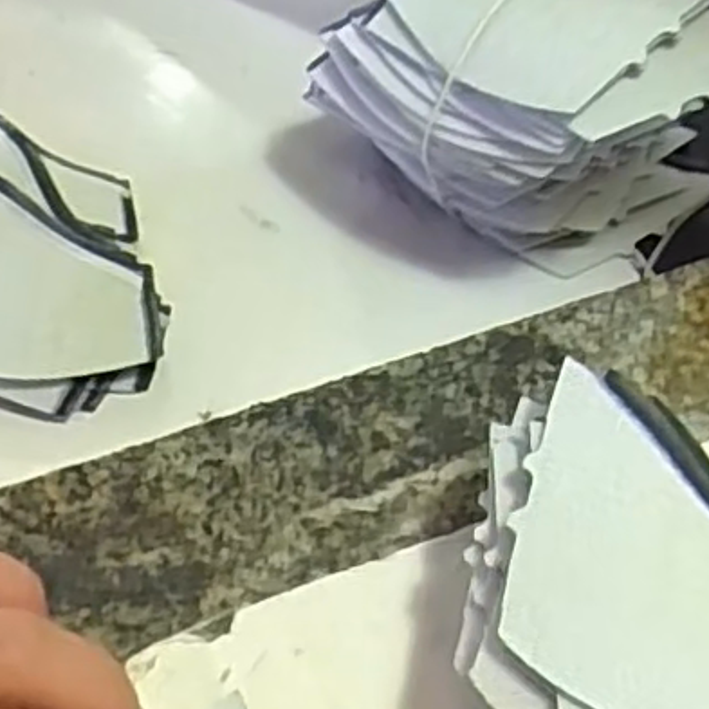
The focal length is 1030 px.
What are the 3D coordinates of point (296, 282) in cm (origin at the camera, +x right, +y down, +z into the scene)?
(-2.0, -2.5, 36.3)

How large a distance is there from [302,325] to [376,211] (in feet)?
0.158

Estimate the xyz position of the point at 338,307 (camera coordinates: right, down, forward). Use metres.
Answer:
(-0.006, -0.016, 0.362)

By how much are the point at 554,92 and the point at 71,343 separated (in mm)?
157

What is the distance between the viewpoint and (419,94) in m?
0.306

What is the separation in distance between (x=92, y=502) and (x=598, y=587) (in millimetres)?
135

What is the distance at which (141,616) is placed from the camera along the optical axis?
253 millimetres

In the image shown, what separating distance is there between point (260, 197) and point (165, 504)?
137 millimetres

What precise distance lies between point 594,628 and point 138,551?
0.394 ft

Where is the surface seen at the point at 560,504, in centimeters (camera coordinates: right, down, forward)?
(4.3, 3.1, 21.4)

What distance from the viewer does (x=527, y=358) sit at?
29.1 cm

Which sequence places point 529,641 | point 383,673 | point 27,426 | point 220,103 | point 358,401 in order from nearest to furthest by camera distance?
point 529,641
point 383,673
point 358,401
point 27,426
point 220,103

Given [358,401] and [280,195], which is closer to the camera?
[358,401]

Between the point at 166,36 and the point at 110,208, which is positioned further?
the point at 166,36

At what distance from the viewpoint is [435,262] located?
13.99 inches

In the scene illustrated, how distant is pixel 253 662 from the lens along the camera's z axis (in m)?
0.245

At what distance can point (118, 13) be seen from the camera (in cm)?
43.4

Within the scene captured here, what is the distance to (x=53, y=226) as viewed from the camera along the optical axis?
33.7 centimetres

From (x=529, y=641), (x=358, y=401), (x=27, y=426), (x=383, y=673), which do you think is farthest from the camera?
(x=27, y=426)

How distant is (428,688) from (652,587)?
0.219 feet

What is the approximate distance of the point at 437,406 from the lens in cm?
28.4

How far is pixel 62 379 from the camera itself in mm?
312
